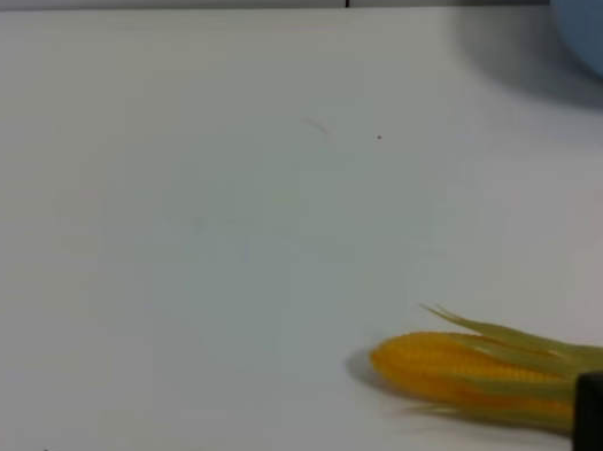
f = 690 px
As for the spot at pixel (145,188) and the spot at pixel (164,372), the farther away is the spot at pixel (145,188).
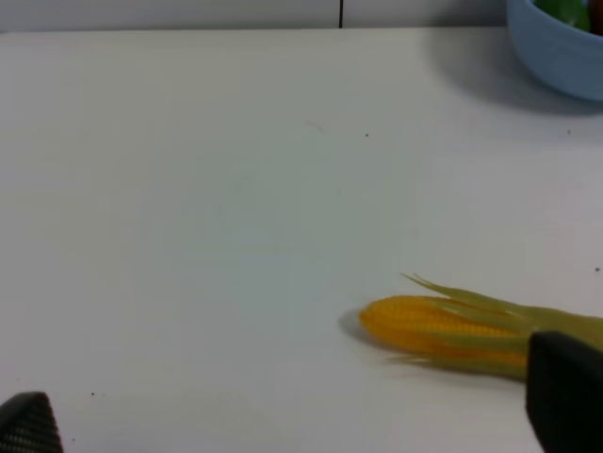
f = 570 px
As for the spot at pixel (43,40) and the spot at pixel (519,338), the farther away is the spot at pixel (43,40).
